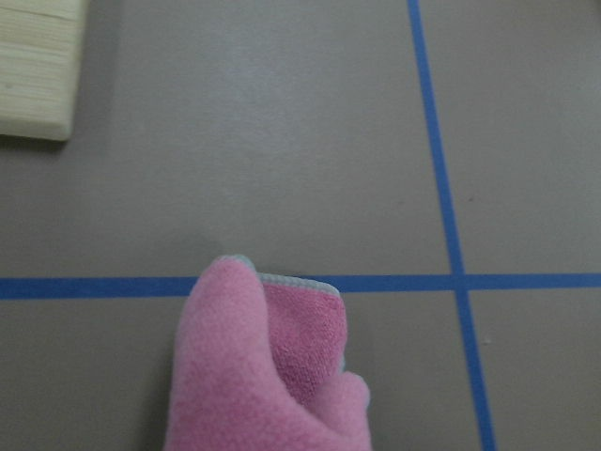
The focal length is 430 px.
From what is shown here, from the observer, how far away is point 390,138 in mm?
290

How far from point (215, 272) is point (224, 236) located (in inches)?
1.86

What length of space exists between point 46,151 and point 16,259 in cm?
5.7

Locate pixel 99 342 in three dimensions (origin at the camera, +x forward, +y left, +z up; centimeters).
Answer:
(20.6, 9.6, -5.6)

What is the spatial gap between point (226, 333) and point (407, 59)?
0.24 meters

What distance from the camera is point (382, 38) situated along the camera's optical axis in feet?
1.03

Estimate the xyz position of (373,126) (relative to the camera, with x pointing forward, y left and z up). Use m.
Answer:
(0.288, -0.048, 0.065)

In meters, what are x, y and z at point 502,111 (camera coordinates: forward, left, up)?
(0.327, -0.152, 0.085)

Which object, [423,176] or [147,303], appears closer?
[147,303]

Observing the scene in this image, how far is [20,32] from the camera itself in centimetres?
22.1

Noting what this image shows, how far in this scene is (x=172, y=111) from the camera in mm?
250

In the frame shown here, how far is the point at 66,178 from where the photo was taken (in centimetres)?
22.2

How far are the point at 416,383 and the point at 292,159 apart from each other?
14.9cm

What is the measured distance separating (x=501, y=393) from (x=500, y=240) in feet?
0.32

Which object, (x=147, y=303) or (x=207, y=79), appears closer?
(x=147, y=303)

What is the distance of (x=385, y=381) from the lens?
240 mm

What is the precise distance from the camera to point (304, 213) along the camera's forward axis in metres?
0.26

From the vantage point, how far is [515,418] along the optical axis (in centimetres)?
25.6

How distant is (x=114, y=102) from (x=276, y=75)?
9.9 cm

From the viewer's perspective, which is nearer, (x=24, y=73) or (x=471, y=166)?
(x=24, y=73)

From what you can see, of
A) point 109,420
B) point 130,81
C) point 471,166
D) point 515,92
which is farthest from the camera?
point 515,92

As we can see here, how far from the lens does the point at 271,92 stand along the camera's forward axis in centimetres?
27.3

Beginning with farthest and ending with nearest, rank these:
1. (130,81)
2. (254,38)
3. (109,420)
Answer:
(254,38)
(130,81)
(109,420)
